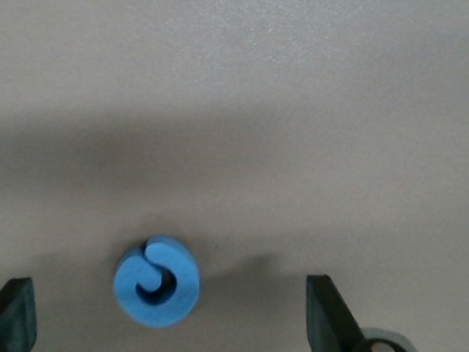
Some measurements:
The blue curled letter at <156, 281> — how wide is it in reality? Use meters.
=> about 0.03 meters
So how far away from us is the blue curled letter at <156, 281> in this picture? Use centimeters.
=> about 17 centimeters
